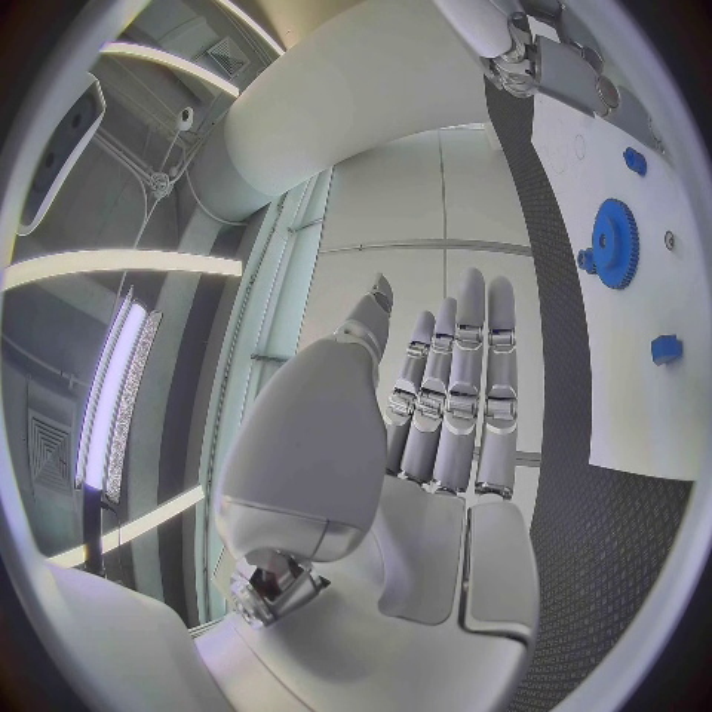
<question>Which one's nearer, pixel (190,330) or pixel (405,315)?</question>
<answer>pixel (405,315)</answer>
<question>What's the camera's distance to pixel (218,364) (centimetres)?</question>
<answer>134</answer>
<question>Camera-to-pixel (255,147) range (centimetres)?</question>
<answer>100</answer>
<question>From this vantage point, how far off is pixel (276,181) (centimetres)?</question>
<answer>125</answer>
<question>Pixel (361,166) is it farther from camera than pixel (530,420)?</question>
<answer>yes</answer>
